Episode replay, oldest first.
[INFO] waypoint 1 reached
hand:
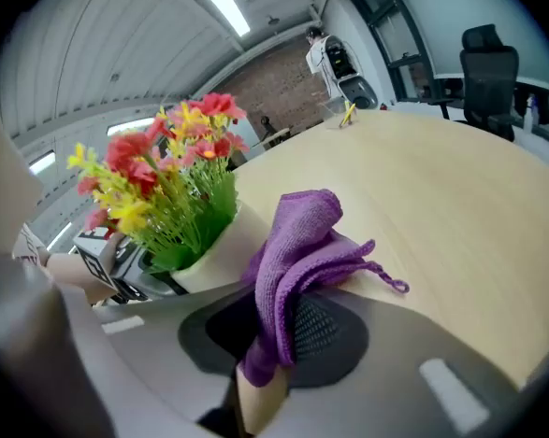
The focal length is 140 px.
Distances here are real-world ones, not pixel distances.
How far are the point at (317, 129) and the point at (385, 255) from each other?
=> 70.8 cm
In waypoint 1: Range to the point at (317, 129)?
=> 61.4 cm
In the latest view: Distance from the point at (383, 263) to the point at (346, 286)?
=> 4.2 cm
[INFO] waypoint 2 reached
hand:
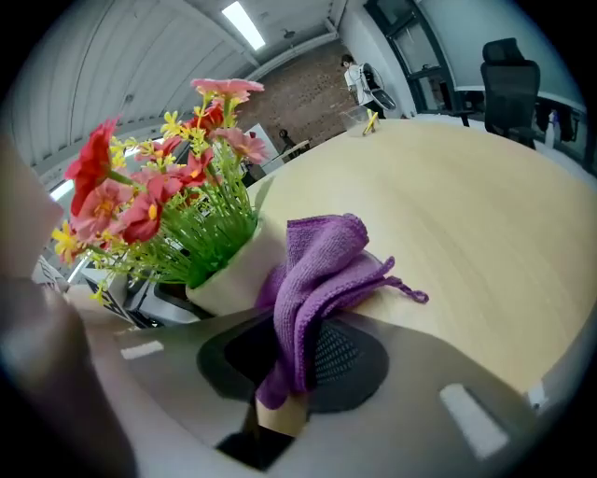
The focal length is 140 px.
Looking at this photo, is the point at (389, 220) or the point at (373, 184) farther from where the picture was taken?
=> The point at (373, 184)
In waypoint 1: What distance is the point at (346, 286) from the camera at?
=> 12.5 cm
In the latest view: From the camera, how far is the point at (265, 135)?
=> 269.3 cm
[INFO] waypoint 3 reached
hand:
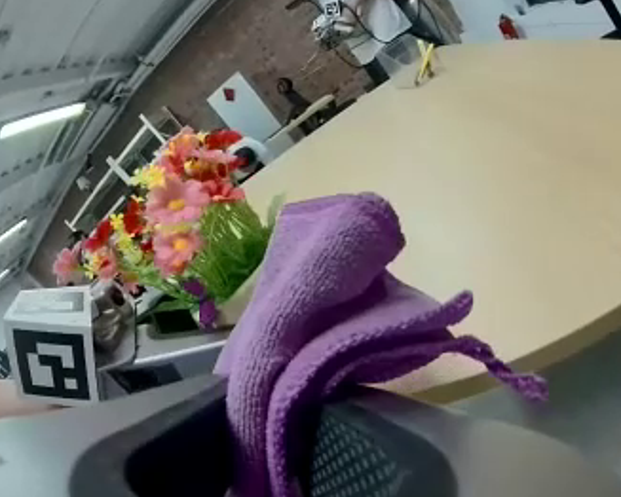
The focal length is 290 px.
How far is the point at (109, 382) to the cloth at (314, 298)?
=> 17.6 cm
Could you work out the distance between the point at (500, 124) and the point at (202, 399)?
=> 40.1 cm
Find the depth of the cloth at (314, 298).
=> 7.9 cm
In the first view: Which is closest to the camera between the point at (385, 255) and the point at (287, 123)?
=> The point at (385, 255)
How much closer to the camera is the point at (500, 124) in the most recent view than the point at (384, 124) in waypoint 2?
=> 12.9 cm
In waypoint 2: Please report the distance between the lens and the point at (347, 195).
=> 23.7 cm
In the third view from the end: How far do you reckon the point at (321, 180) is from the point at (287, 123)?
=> 363.6 cm
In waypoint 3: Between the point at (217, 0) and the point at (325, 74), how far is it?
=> 178.1 cm
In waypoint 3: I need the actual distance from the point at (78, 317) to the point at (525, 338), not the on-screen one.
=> 27.6 cm
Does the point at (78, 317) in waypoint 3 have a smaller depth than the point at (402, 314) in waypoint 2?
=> No
